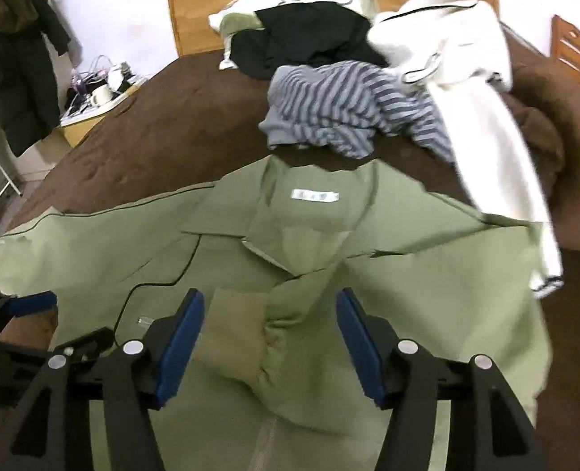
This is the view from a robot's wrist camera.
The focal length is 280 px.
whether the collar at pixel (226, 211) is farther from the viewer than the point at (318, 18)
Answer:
No.
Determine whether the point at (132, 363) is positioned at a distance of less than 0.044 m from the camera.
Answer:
No.
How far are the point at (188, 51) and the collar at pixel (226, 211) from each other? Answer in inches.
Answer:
About 43.0 in.
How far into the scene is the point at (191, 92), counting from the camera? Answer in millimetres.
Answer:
About 669 mm.
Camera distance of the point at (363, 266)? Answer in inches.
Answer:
About 9.8 in.
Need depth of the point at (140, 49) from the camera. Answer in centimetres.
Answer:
About 108.2 cm.
